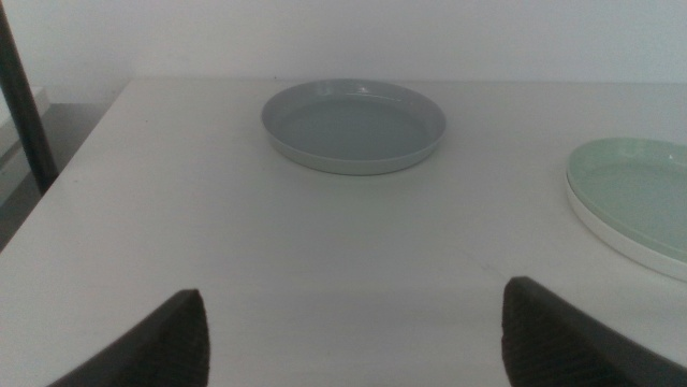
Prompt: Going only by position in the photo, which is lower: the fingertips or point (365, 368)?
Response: point (365, 368)

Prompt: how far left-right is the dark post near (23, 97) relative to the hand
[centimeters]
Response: left by 25.6 cm

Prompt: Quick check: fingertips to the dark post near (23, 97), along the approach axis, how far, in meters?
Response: about 0.287 m

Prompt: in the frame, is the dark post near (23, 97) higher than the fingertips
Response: yes

